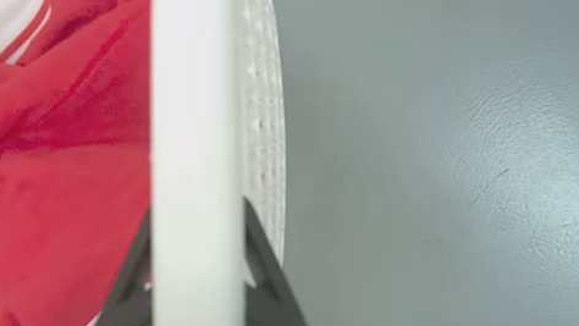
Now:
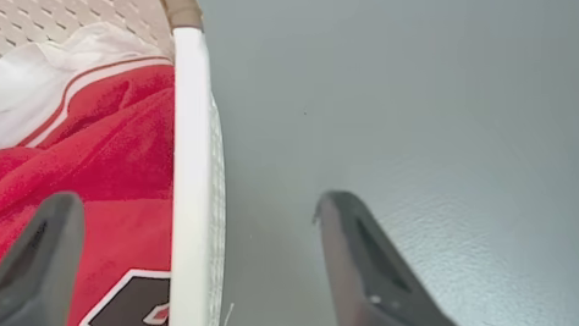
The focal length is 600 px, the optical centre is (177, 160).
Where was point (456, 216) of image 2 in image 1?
out of view
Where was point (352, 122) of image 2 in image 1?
out of view
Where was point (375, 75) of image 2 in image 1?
out of view
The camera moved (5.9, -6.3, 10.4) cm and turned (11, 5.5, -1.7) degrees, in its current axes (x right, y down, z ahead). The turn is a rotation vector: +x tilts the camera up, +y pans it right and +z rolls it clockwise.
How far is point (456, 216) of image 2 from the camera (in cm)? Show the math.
Match in image 1: out of view, so can't triangulate
Estimated depth ≈ 27.5 cm
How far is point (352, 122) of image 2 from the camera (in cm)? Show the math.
Match in image 1: out of view, so can't triangulate
Estimated depth ≈ 29.3 cm
